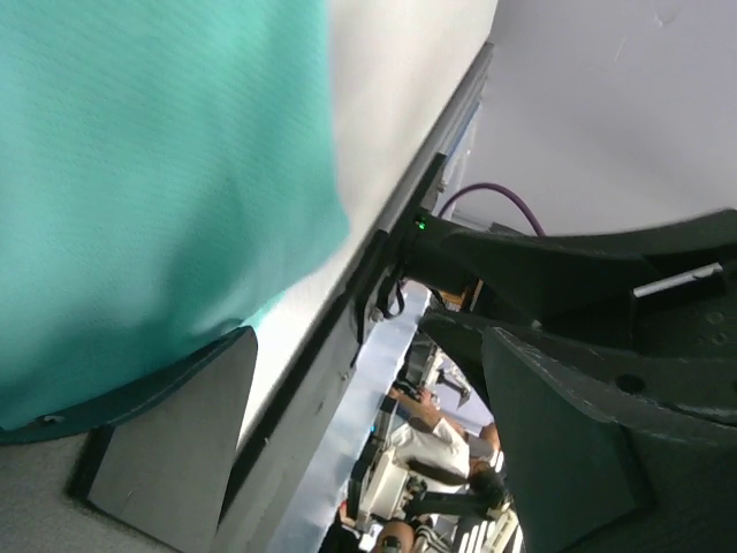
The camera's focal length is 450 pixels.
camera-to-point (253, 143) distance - 11.2cm
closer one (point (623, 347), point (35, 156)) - Point (35, 156)
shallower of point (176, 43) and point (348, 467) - Point (176, 43)
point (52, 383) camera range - 8.4cm
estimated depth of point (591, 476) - 7.6cm
